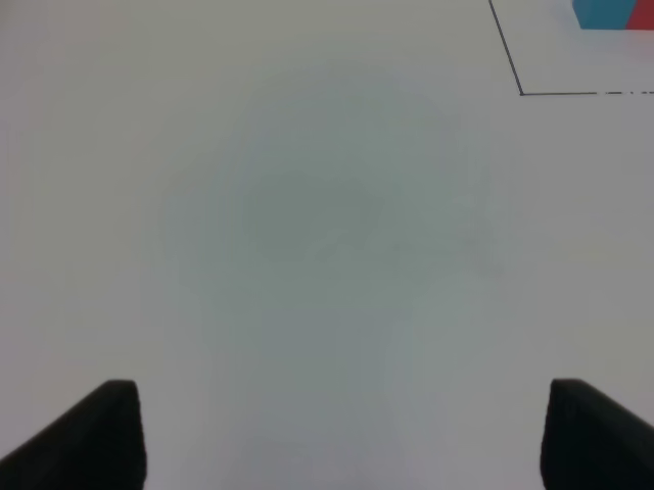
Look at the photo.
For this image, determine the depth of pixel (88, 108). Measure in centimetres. Around 49.4 centimetres.
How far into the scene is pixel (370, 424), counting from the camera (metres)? Around 0.355 metres.
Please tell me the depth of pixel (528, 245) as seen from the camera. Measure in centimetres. Around 43.4 centimetres.
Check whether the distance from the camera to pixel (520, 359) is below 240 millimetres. No.
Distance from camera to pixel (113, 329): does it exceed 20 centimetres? Yes.
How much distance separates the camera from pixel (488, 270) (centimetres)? Around 42.1 centimetres.
